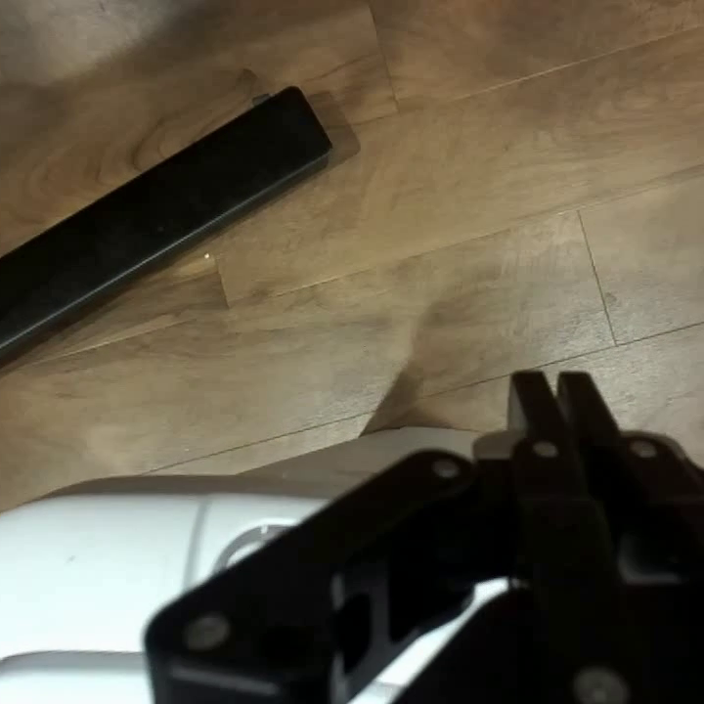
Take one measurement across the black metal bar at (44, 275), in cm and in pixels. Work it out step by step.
Actual span ~ 8.6 cm
Endpoints: (25, 244), (70, 318)
Span in the image = sqrt((70 - 25)**2 + (318 - 244)**2) = 87 px
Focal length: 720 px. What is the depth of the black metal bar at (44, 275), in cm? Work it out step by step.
Depth = focal length * actual span / span in the image = 720 * 8.6 / 87 = 71.2 cm
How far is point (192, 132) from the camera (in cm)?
81.0
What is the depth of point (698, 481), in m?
0.120
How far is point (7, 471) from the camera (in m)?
0.829
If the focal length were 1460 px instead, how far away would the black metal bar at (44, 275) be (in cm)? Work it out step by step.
Depth = focal length * actual span / span in the image = 1460 * 8.6 / 87 = 144.3 cm
